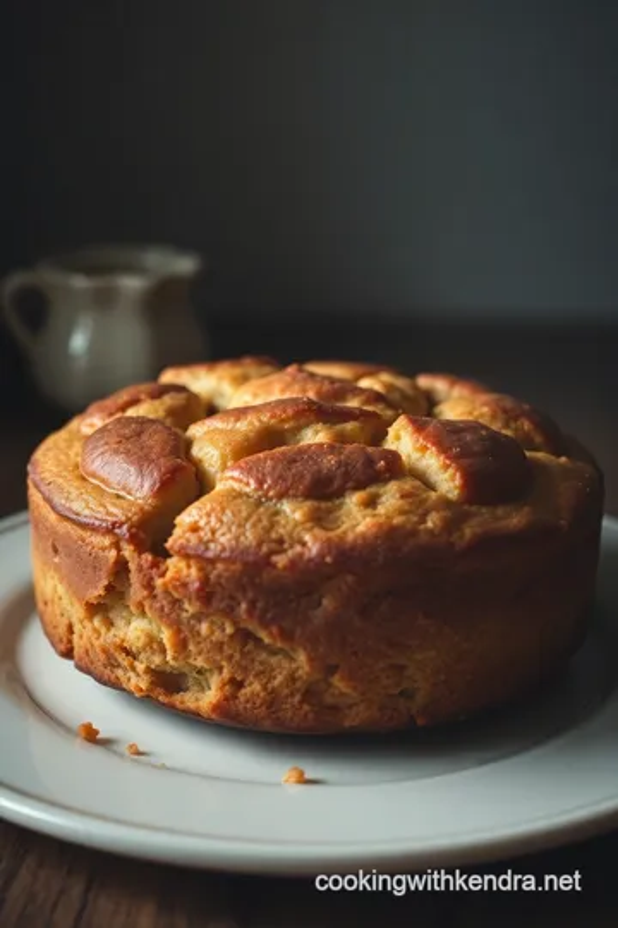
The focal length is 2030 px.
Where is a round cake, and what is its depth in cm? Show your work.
Location: (316, 543)
Edges: (33, 533), (594, 554)
Span in pixels = sqrt((594 - 33)^2 + (554 - 533)^2) = 561 px
True span: about 19.7 cm
Distance from the camera = focal length * true span / span in pixels = 2030 * 19.7 / 561 = 71.3 cm
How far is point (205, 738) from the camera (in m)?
0.72
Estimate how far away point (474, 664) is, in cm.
70.8
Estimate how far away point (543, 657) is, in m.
0.73
